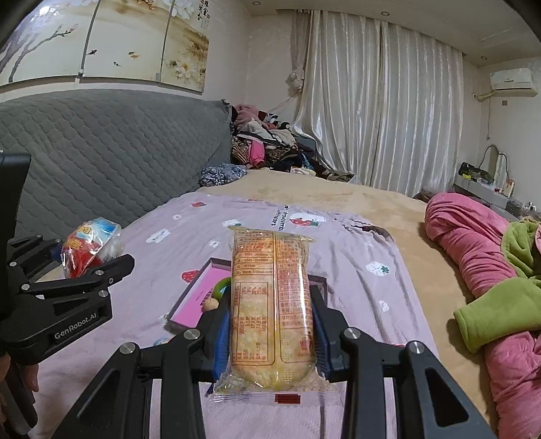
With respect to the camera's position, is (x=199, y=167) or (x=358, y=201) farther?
(x=199, y=167)

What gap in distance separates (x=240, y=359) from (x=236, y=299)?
0.092 ft

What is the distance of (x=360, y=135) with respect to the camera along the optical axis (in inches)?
92.33

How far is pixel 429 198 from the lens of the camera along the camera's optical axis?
1384mm

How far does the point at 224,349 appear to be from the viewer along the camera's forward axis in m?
0.074

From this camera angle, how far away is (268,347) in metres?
0.078

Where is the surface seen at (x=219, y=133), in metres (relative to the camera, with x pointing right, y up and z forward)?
(-0.386, 0.660, 1.574)

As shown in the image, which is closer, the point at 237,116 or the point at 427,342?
the point at 427,342

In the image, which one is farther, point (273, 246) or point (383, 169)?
point (383, 169)

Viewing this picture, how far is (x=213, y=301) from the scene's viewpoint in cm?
42.2

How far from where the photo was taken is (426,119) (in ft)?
6.721

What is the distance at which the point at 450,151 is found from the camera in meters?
2.109

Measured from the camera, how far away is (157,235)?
67.8 centimetres

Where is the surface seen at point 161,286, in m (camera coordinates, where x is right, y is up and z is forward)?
(-0.267, -0.159, 0.474)

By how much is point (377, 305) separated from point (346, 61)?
2.706 m

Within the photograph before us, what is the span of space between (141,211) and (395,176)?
2690mm

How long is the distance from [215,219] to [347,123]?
219.7 cm
